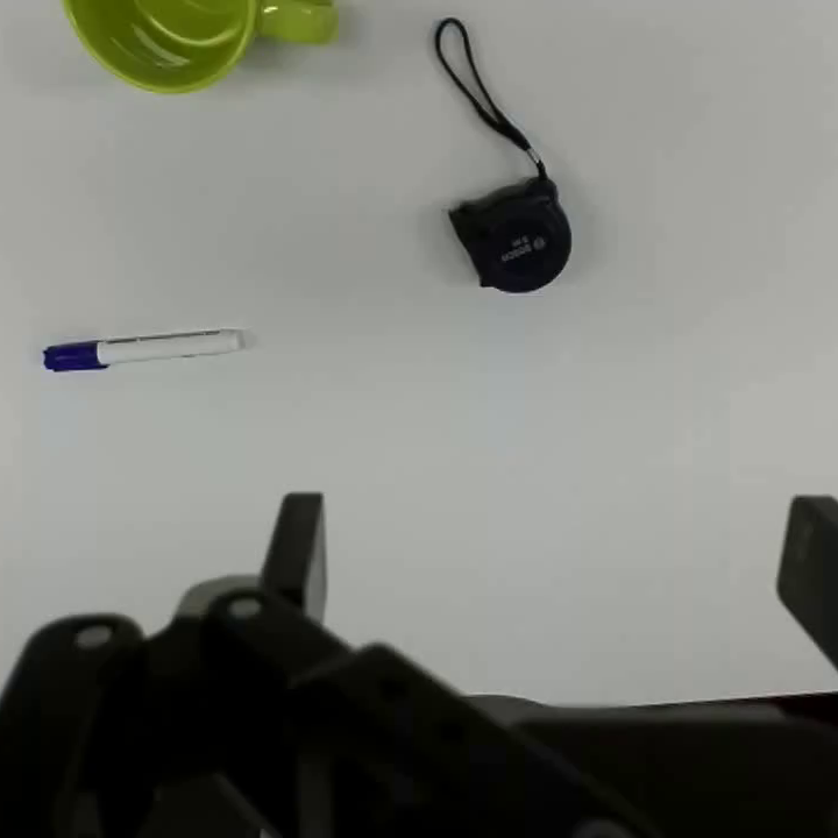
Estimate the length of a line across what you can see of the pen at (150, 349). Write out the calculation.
Real size ≈ 13.3 cm
Endpoints: (44, 360), (243, 340)
Size in the image = √((243 − 44)² + (360 − 340)²) = 200 px
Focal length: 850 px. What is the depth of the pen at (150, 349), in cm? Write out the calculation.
Distance = focal length × real size ÷ size in the image = 850 × 13.3 ÷ 200 = 56.5 cm
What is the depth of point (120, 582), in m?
0.700
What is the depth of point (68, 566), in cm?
69.1
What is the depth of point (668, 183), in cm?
51.9
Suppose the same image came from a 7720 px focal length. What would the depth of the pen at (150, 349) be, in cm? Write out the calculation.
Distance = focal length × real size ÷ size in the image = 7720 × 13.3 ÷ 200 = 513.4 cm
